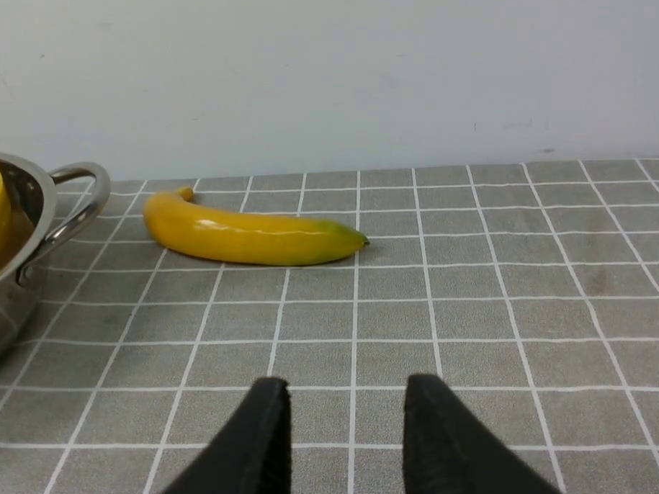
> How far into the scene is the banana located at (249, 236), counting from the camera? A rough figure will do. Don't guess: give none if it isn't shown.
around 0.45 m
